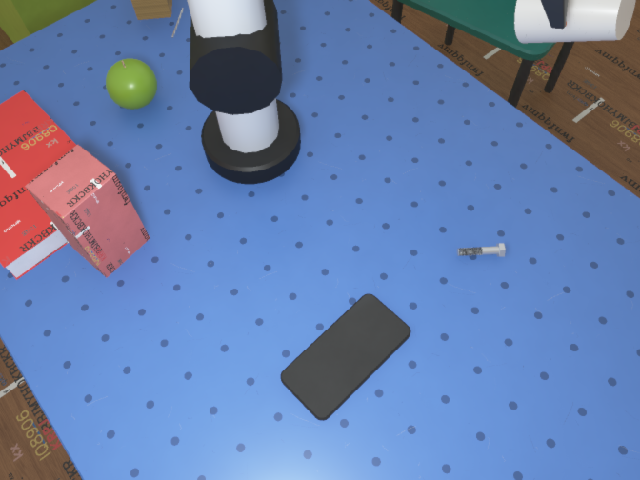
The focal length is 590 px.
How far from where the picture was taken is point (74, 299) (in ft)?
2.280

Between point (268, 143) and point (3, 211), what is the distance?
33.8cm

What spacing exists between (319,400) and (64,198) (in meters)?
0.337

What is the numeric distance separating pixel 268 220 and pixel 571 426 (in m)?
0.408

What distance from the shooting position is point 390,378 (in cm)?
64.2

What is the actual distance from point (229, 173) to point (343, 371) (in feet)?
0.957

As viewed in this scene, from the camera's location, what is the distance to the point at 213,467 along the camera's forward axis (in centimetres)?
60.0

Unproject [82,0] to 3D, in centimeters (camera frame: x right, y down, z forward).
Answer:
(-67.6, -68.1, 166.8)

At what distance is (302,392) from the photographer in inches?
24.72

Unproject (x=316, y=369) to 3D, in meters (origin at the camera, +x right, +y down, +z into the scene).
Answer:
(-0.004, 0.139, 0.640)

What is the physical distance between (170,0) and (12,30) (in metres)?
1.296

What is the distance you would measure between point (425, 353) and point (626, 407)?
0.208 meters

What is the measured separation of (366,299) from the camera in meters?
0.680

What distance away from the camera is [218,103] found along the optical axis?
650mm

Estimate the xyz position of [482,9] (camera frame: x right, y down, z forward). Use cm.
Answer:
(40.7, -58.0, 150.8)

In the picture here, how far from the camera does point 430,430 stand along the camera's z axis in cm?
61.5

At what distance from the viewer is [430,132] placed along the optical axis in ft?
2.654

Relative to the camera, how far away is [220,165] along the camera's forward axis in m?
0.750
